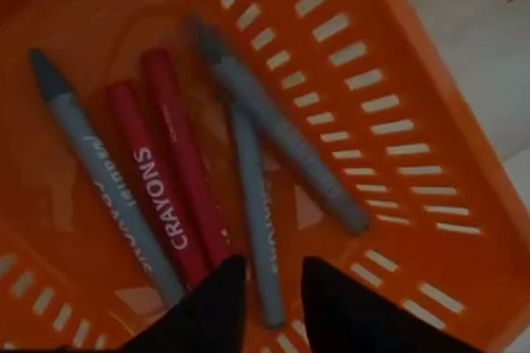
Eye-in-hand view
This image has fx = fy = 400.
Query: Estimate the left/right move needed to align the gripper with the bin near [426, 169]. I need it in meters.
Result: Right: 0.035 m
